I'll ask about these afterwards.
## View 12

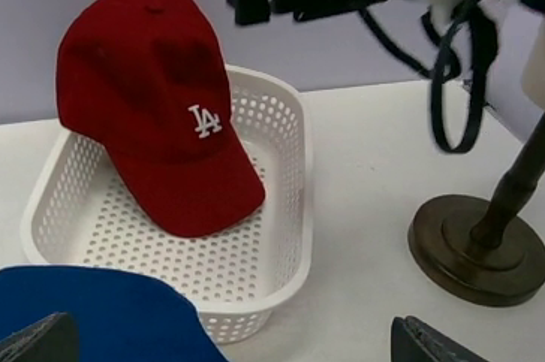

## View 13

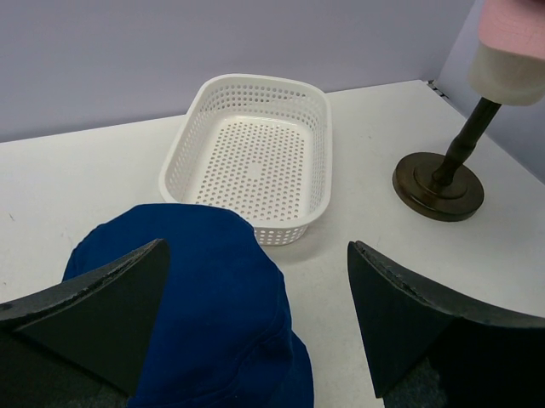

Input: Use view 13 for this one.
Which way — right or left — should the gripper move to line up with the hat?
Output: right
